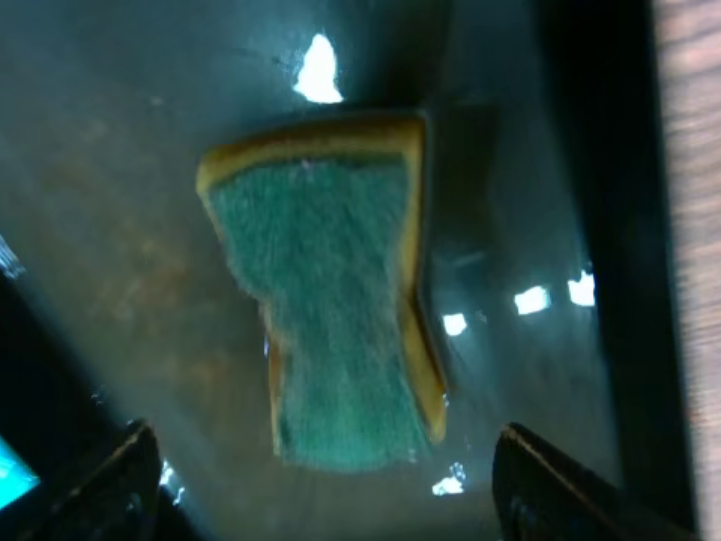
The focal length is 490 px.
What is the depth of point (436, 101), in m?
0.120
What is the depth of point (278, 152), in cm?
11.0
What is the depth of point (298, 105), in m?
0.124
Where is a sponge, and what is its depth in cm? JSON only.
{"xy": [337, 301], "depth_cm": 11.9}
